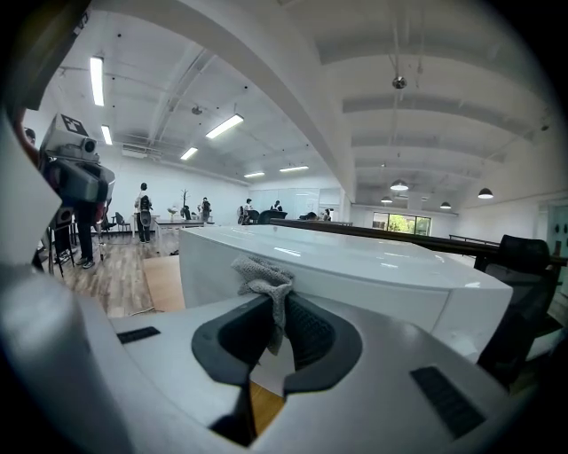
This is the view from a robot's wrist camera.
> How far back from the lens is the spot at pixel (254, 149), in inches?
It's roughly 194.5 in from the lens.
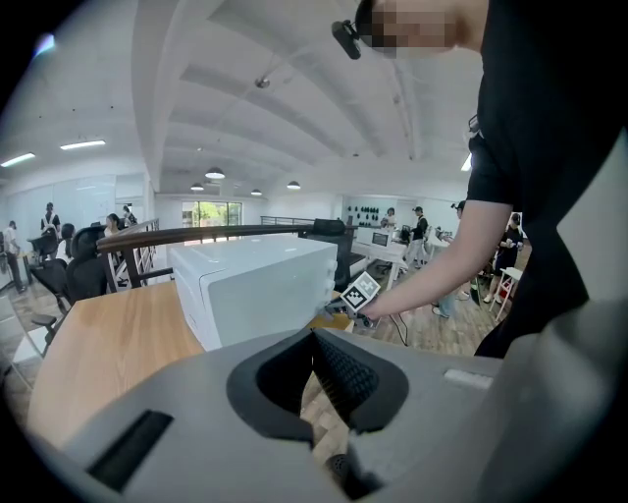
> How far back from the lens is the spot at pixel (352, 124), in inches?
It's roughly 109.1 in from the lens.
